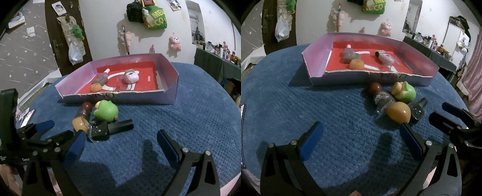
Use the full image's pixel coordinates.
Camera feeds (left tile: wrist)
Q1. Compared with the black star-speckled nail polish bottle near (x=105, y=129), is pixel (x=99, y=48) closer to the camera? Reply YES or NO.
A1. NO.

Q2. Which is further off, the green frog-like toy near (x=106, y=112) or pixel (x=100, y=161)?
A2. The green frog-like toy near (x=106, y=112).

Q3. How far from the black star-speckled nail polish bottle near (x=105, y=129) is pixel (x=93, y=159)? Give it in centimeters.
A3. 5.3 centimetres.

Q4. How far into the scene is pixel (x=132, y=169), counting from the camera? Give it in centimeters.
A4. 10.1 centimetres.

Q5. What's the 3D distance the green frog-like toy near (x=106, y=112) to pixel (x=82, y=125)? Give it in centimeters.
A5. 4.8 centimetres.

